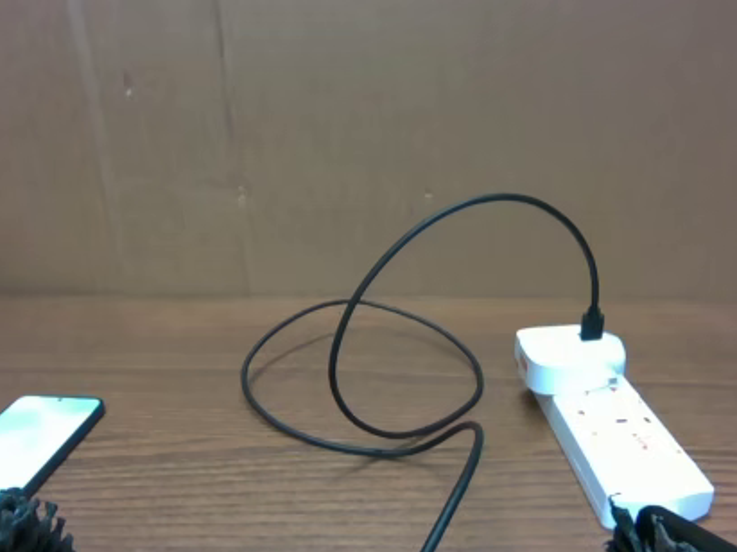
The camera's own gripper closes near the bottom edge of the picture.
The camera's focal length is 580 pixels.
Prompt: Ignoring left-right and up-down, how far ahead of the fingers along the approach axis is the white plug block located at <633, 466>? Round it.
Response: Approximately 20 cm.

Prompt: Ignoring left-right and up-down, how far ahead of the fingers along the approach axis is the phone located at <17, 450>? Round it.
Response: Approximately 25 cm.

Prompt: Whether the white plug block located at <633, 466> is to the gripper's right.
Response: yes

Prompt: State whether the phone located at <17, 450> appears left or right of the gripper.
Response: It's left for the phone located at <17, 450>.

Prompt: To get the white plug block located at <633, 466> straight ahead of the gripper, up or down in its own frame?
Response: Go down.

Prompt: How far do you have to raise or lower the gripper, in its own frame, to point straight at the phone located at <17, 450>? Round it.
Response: Shift 17 cm down.

